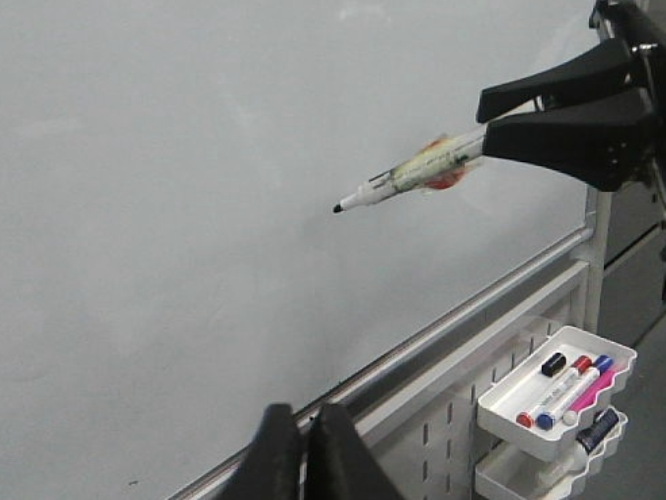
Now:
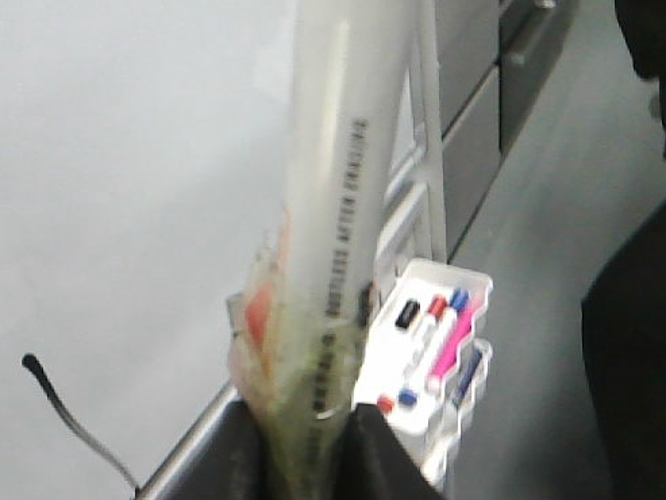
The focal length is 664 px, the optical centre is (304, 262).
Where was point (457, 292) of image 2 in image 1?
[602, 358]
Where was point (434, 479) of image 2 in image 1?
out of view
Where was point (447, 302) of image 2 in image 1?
[592, 362]
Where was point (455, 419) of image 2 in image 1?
[585, 461]
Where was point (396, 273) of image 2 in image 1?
[548, 331]
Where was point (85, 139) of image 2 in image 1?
[379, 124]
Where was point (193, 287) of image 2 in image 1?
[409, 251]
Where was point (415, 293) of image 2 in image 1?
[564, 351]
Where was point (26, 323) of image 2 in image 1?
[323, 222]
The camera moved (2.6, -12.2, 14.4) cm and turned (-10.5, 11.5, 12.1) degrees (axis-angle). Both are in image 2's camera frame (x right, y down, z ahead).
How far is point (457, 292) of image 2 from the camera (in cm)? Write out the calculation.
In image 1: (602, 358)
Lens distortion: small
Without the rotation = (602, 358) rotated by (10.5, -11.5, -12.1) degrees = (453, 187)
Disparity in y = 187 - 292 = -105 px
Pixels from centre = 187 - 262 = -75 px
Depth = (focal length * move down - pixels from centre * move ahead) / disparity = (664 * (-12.2) - (-75) * 14.4) / (-105) = (-8100.8 - (-1080)) / (-105) = -7020.8 / (-105) = 66.9 cm
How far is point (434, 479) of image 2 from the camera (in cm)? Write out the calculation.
In image 1: out of view, so can't triangulate
Estimated depth ≈ 59.7 cm
